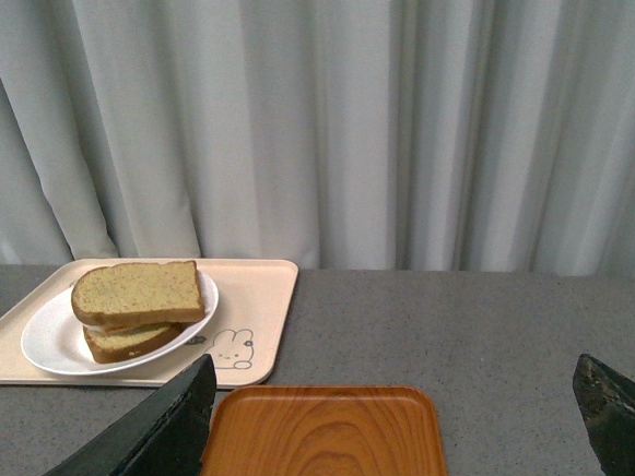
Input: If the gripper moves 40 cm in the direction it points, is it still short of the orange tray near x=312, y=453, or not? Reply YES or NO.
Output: NO
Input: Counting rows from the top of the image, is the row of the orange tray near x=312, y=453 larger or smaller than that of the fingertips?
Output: larger
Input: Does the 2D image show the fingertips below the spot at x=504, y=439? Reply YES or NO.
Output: NO
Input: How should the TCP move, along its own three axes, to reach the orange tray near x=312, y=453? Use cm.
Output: 4.4 cm to the left, 28.0 cm down, 18.5 cm forward
